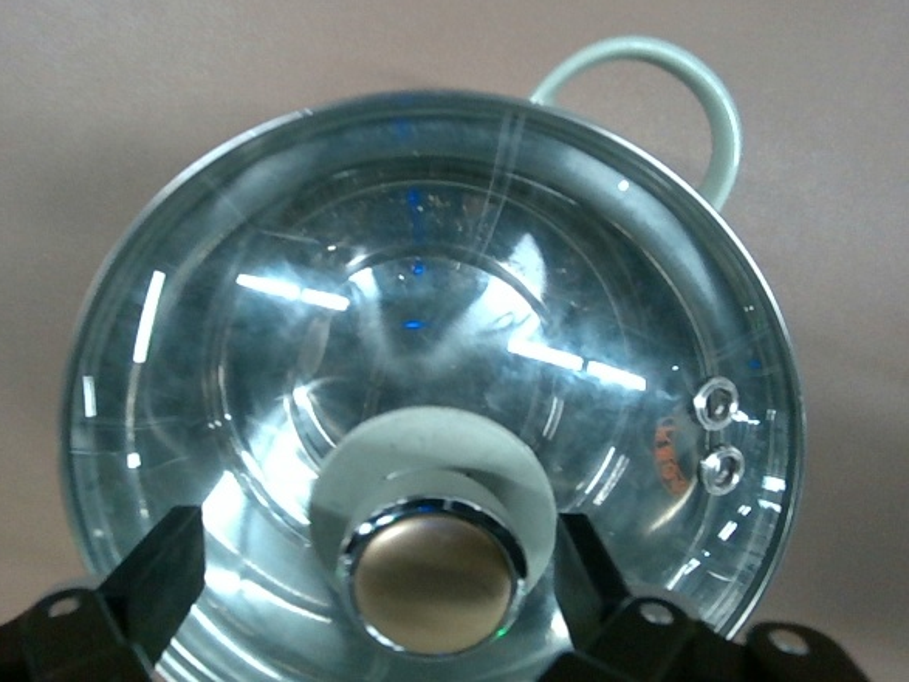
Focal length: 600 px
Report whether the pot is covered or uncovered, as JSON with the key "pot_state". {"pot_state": "covered"}
Tell me the sideways offset of the tan knob at (435, 586) relative to the end effector. In meters, please. right 0.014 m
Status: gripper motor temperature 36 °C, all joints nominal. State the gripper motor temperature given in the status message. The gripper motor temperature is 36 °C.
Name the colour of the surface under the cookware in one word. Brown
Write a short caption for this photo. Gripper over a glass-lidded pot
